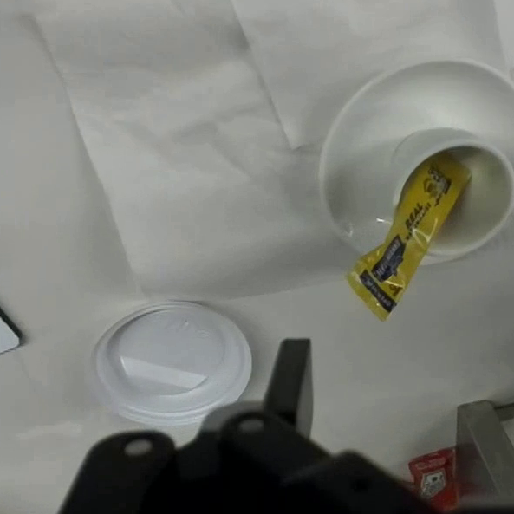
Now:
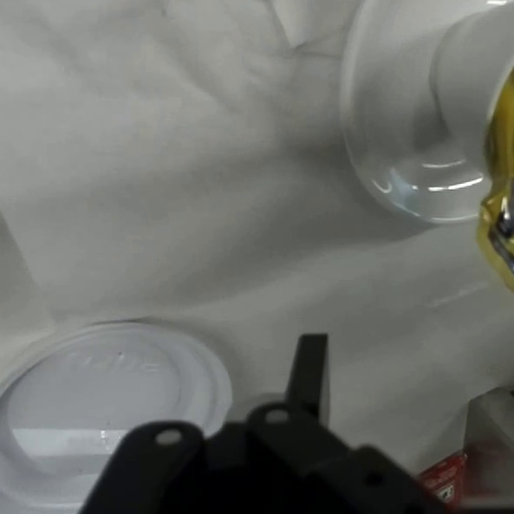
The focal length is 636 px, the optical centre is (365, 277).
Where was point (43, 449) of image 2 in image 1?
[137, 372]
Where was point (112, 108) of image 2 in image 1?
[184, 178]
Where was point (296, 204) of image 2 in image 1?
[301, 242]
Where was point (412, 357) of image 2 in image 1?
[400, 361]
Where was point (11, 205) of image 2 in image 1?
[127, 227]
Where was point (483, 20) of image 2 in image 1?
[415, 138]
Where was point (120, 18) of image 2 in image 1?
[190, 132]
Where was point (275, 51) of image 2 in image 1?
[283, 150]
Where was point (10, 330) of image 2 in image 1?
[123, 296]
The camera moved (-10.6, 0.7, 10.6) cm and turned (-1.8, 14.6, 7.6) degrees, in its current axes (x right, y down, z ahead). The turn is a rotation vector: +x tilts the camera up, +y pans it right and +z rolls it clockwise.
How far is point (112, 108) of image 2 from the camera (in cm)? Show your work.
Match in image 1: (184, 178)
Lens distortion: small
With the camera's turn undone = (184, 178) rotated by (1.8, -14.6, -7.6) degrees = (-26, 184)
Disparity in x = -26 - 112 = -138 px
Pixels from centre = -26 - 365 = -391 px
Depth = (focal length * move right - pixels from centre * move ahead) / disparity = (636 * (-10.6) - (-391) * 10.6) / (-138) = (-6741.6 - (-4144.6)) / (-138) = -2597 / (-138) = 18.8 cm
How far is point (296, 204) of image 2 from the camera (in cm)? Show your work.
Match in image 1: (301, 242)
Lens distortion: small
With the camera's turn undone = (301, 242) rotated by (1.8, -14.6, -7.6) degrees = (123, 240)
Disparity in x = 123 - 296 = -173 px
Pixels from centre = 123 - 365 = -242 px
Depth = (focal length * move right - pixels from centre * move ahead) / disparity = (636 * (-10.6) - (-242) * 10.6) / (-173) = (-6741.6 - (-2565.2)) / (-173) = -4176.4 / (-173) = 24.1 cm
